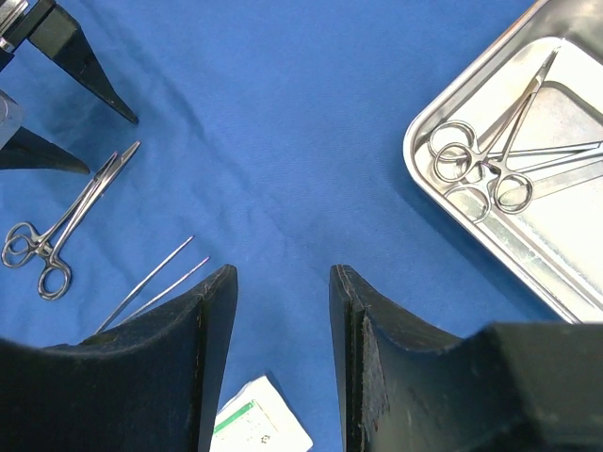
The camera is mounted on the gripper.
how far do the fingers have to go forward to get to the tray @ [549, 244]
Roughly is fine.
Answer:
6 cm
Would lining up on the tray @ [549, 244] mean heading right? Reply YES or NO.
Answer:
YES
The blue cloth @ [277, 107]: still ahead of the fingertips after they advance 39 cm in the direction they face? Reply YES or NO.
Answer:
NO
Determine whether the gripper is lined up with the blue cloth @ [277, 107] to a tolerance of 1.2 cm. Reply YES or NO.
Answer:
NO
